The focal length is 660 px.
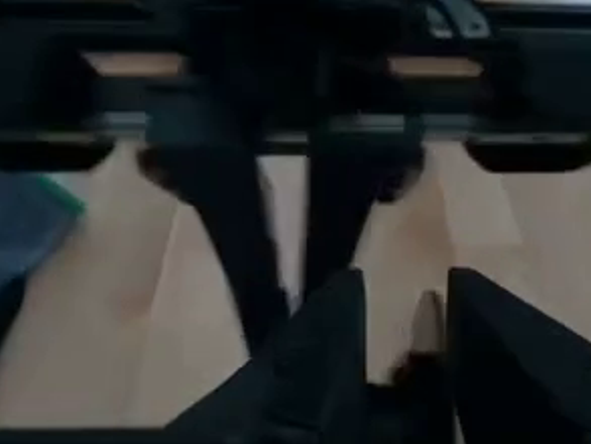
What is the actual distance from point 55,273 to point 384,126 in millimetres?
274

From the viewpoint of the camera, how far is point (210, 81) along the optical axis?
0.162m

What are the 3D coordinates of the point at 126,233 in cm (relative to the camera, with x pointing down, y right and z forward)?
(0.6, -10.0, 40.0)

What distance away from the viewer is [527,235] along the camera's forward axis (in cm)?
39.2

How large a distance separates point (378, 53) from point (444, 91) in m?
0.020

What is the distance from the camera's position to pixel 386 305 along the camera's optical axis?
356mm

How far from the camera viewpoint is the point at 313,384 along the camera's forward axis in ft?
0.222

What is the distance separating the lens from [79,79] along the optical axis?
0.548 feet

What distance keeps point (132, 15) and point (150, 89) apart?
1.456ft

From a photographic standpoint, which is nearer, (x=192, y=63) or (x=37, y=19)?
(x=192, y=63)

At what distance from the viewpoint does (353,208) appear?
0.164 meters

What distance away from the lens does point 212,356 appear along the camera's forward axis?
33.6 centimetres

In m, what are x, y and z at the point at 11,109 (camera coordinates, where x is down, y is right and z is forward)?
(-0.026, -0.065, 0.153)

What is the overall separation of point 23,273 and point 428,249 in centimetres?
22.8

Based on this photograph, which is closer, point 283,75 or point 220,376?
point 283,75

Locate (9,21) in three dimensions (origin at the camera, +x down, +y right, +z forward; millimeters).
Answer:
(-174, -246, 573)

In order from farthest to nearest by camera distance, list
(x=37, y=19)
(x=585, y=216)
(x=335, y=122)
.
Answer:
(x=37, y=19), (x=585, y=216), (x=335, y=122)

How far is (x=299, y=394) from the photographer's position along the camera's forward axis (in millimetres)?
65

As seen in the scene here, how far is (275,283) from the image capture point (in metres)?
0.170

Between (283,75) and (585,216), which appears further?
(585,216)

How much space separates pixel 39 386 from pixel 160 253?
0.318ft

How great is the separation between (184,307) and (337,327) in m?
0.286

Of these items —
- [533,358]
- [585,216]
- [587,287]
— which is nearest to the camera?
[533,358]
